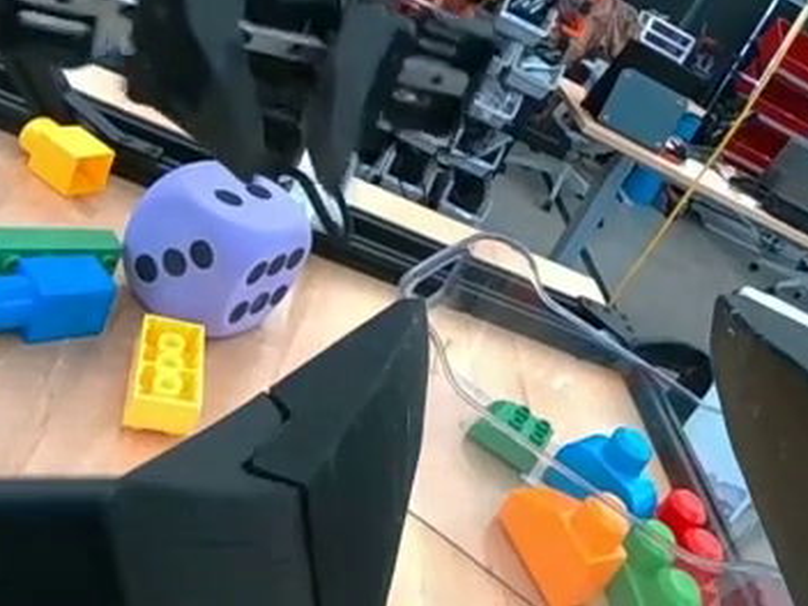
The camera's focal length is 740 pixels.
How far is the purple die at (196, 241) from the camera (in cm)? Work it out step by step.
True span ≈ 10.1 cm
Opposite edges: (132, 215), (294, 280)
Span in pixels = √((294 - 132)² + (280 - 215)²) = 175 px
Distance from the camera = focal length · true span / span in pixels = 740 · 10.1 / 175 = 42.7 cm
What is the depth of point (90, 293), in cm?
37.9
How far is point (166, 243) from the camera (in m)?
0.418
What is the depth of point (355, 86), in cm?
26.7
